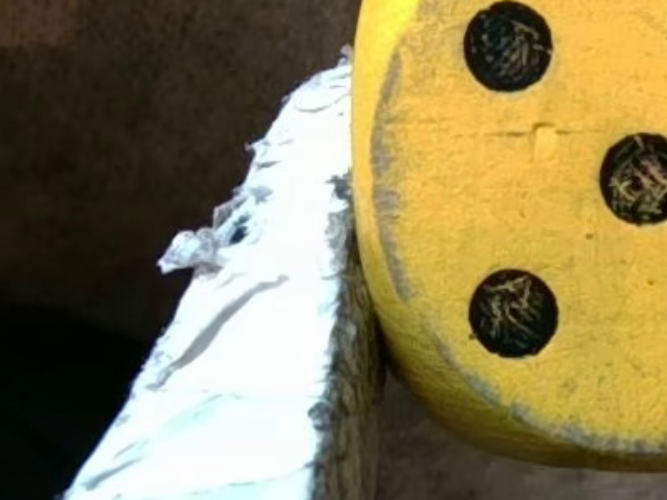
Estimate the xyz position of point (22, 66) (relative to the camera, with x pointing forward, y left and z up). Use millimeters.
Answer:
(525, 138, 85)

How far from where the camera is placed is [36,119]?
534 millimetres

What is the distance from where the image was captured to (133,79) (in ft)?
1.693

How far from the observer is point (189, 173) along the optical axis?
0.529 m

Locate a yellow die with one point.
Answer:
(654, 166)

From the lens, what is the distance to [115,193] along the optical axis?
1.774ft

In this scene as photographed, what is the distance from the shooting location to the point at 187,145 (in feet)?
1.718

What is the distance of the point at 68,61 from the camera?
51.9cm

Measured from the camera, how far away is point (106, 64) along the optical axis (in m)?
0.516

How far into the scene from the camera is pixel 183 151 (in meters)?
0.526
